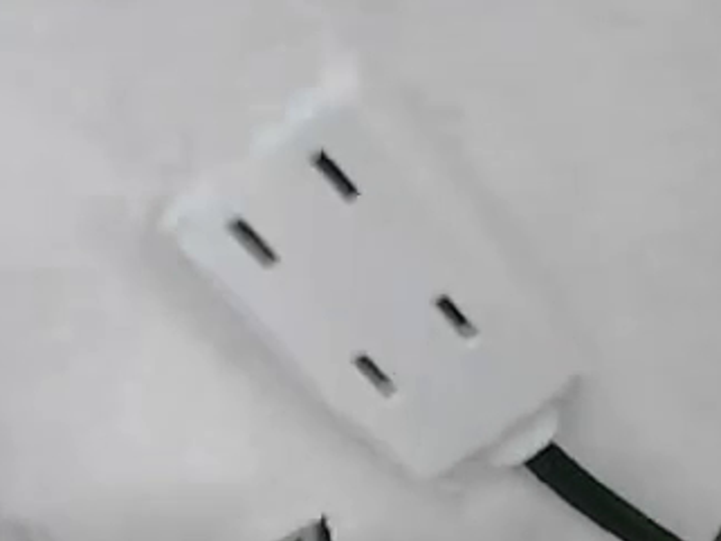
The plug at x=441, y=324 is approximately three centimetres in width.
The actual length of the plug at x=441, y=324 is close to six centimetres.
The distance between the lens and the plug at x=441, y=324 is fourteen centimetres.
